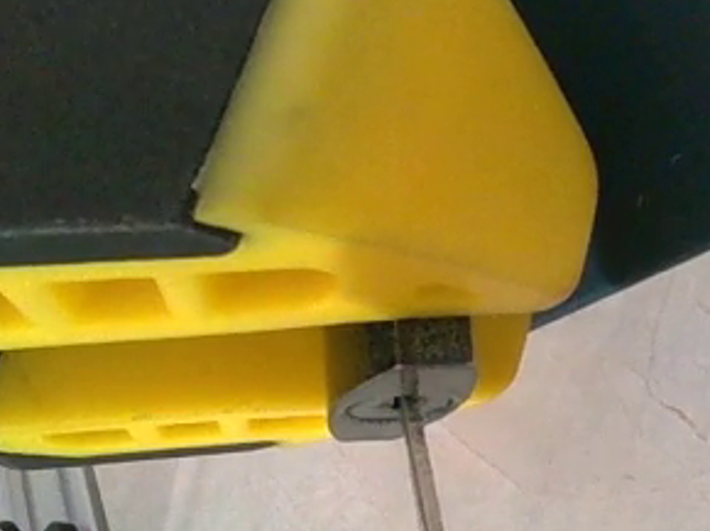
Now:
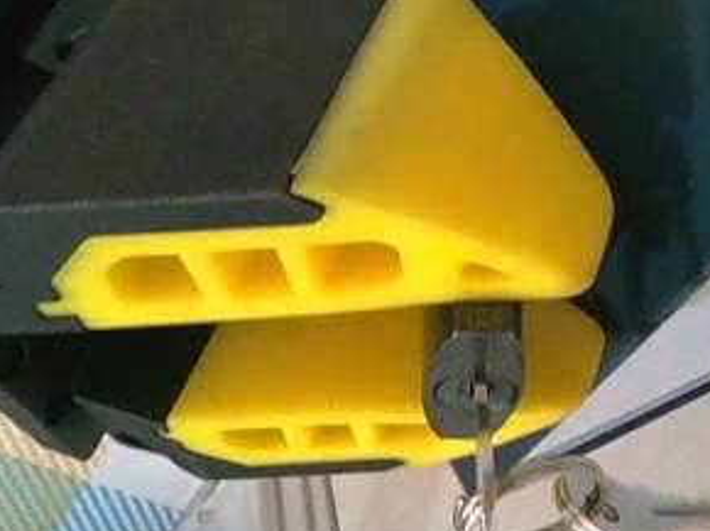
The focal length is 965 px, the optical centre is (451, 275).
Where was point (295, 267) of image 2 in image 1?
moved
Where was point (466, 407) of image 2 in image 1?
moved
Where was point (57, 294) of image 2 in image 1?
moved
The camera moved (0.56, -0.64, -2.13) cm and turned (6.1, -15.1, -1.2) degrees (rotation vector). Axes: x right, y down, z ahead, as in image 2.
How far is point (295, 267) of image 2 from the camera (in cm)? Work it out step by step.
In image 1: it moved, so can't triangulate
Depth by eye ≈ 10.7 cm
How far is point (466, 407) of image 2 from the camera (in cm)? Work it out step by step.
In image 1: it moved, so can't triangulate
Depth by eye ≈ 12.7 cm
